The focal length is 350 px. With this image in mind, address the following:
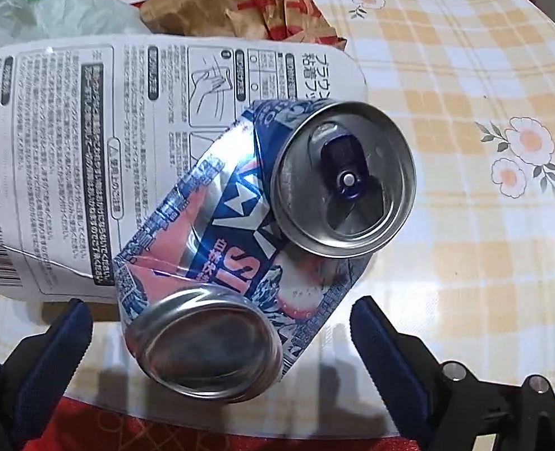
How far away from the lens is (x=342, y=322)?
15.4 cm

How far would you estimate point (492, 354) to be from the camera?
142 millimetres

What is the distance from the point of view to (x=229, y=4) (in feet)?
0.502

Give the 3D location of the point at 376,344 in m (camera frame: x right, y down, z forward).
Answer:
(0.032, 0.037, 0.102)

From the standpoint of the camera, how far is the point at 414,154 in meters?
0.187

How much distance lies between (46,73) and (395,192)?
0.431ft

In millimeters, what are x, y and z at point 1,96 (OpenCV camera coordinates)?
(-93, -44, 84)

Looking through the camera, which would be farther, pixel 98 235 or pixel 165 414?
pixel 165 414

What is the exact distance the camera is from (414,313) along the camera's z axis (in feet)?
0.504

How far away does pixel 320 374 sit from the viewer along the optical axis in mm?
146

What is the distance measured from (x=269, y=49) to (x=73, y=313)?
0.122 metres

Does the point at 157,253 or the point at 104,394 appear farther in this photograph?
the point at 104,394

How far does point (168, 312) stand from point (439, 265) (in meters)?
0.131

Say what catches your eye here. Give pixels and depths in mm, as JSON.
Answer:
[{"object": "white printed card", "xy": [63, 144], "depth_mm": 99}, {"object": "crushed blue can", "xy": [252, 246], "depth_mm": 122}]

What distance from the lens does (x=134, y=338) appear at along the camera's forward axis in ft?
0.336

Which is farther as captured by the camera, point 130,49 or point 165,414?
point 165,414

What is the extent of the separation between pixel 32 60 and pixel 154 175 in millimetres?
63

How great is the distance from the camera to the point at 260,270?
0.125 metres
